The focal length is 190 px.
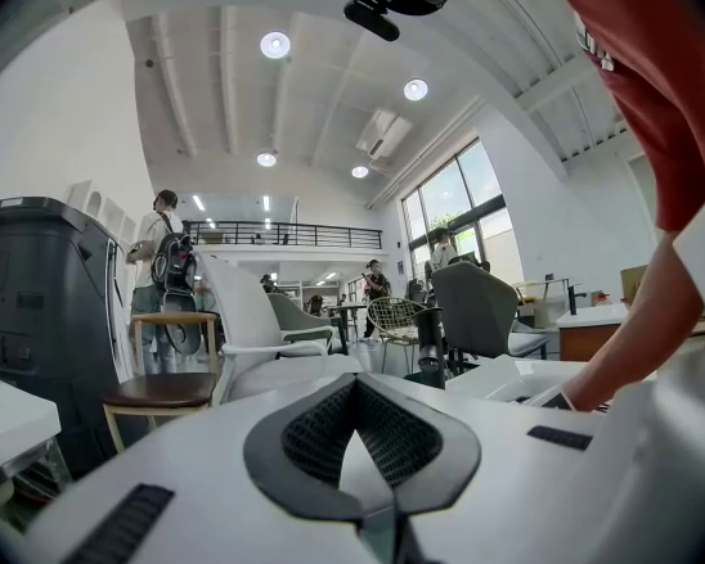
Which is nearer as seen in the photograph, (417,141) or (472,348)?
(472,348)

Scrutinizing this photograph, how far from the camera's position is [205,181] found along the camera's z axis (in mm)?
4840

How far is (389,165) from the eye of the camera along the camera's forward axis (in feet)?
19.667

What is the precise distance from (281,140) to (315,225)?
293.1 cm

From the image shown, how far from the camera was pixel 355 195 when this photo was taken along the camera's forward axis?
689.1cm

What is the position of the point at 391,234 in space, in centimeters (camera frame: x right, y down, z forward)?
(144.4, -175.3, 692.8)

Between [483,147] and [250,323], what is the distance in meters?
5.847

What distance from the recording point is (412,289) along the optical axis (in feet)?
17.875

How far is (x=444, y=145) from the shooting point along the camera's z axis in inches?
166.64

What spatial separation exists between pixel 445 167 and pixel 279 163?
522.2 cm

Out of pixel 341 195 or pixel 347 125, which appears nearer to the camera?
pixel 347 125

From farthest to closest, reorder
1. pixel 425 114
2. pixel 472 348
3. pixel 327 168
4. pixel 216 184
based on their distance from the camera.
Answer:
pixel 327 168 → pixel 216 184 → pixel 425 114 → pixel 472 348

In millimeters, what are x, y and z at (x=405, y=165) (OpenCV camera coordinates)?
(1576, -3450, 5079)

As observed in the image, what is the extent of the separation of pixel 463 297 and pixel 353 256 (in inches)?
241.71

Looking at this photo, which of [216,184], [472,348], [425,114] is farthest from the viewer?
[216,184]

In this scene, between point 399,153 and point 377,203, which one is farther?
point 377,203

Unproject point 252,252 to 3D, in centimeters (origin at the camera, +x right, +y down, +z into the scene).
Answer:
(-305.2, -90.3, 550.9)

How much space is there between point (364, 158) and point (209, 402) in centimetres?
713.0

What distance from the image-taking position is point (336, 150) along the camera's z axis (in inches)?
217.41

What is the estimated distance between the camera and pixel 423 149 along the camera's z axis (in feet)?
14.352

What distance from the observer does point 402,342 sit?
44.08 inches

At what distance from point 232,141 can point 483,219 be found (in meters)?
7.310

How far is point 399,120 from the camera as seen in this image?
415.8cm
